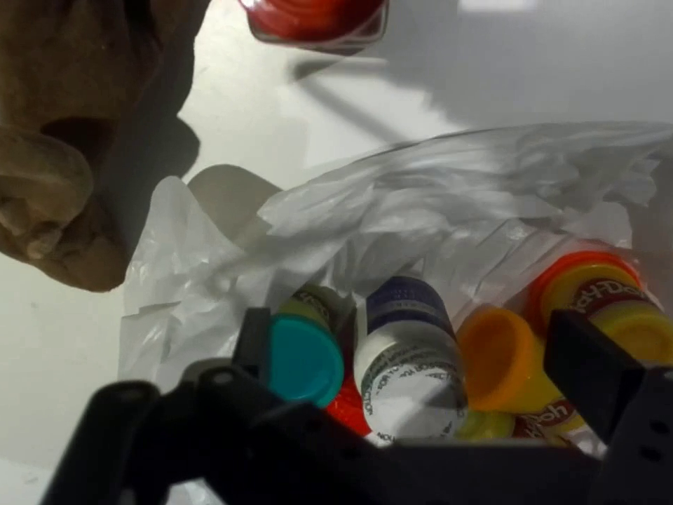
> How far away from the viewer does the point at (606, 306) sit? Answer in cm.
Roughly 22.3cm.
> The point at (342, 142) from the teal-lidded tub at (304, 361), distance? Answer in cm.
I'd say 10.4cm.
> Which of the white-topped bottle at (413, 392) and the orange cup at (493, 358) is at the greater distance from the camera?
the orange cup
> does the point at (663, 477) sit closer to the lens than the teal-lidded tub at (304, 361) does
yes
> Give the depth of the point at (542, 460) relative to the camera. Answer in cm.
9.3cm.
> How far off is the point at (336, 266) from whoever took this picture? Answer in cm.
The point at (336, 266) sits about 25.4cm away.
